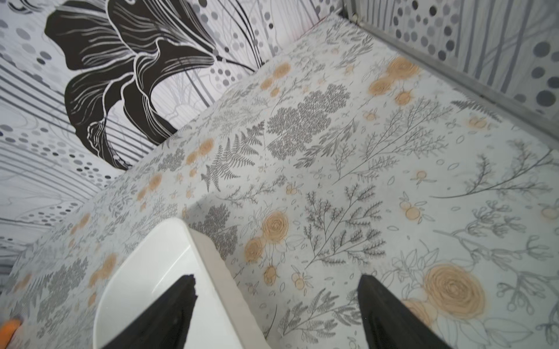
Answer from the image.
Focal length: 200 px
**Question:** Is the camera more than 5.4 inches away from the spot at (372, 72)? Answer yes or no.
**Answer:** Yes.

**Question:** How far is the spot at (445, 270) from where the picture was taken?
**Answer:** That's 0.172 metres.

